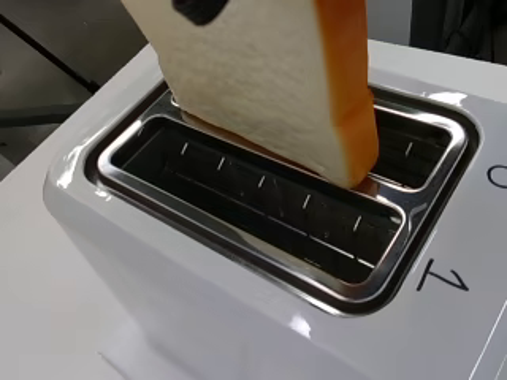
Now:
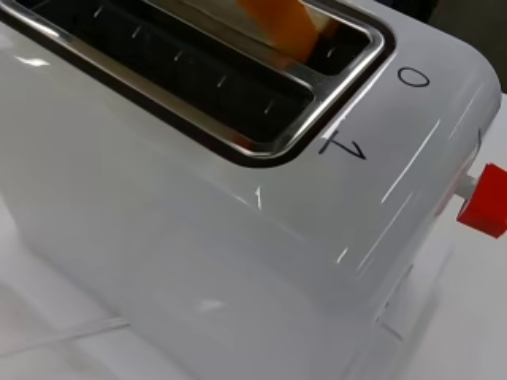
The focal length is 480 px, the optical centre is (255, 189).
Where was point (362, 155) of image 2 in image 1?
[464, 286]
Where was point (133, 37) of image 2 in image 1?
[219, 169]
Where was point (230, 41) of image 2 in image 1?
[307, 167]
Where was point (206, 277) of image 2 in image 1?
out of view
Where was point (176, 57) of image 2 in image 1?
[260, 184]
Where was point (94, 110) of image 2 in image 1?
[194, 271]
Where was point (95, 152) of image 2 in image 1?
[202, 302]
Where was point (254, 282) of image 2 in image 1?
out of view
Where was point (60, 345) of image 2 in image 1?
out of view
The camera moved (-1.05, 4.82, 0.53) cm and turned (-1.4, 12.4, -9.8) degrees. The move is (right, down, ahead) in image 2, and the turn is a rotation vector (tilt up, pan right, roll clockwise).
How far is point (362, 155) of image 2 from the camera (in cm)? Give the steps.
Same point in image 1: (464, 286)
Lens distortion: small
With the camera's turn undone = (464, 286) rotated by (1.4, -12.4, 9.8) degrees = (332, 292)
Parallax in y = 292 − 155 = 137 px
Pixels from centre = 292 − 189 = 103 px
Depth = (focal length × move down − pixels from centre × move ahead) ÷ parallax = (480 × 4.82 − 103 × 0.53) ÷ 137 = (2313.6 − 54.59) ÷ 137 = 2259.01 ÷ 137 = 16.5 cm
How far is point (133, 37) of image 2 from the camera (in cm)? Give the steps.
Same point in image 1: (219, 169)
Lens distortion: small
With the camera's turn undone = (219, 169) rotated by (1.4, -12.4, 9.8) degrees = (117, 141)
Parallax in y = 141 − 37 = 104 px
Pixels from centre = 141 − 189 = -48 px
Depth = (focal length × move down − pixels from centre × move ahead) ÷ parallax = (480 × 4.82 − (-48) × 0.53) ÷ 104 = (2313.6 − (-25.44)) ÷ 104 = 2339.04 ÷ 104 = 22.5 cm
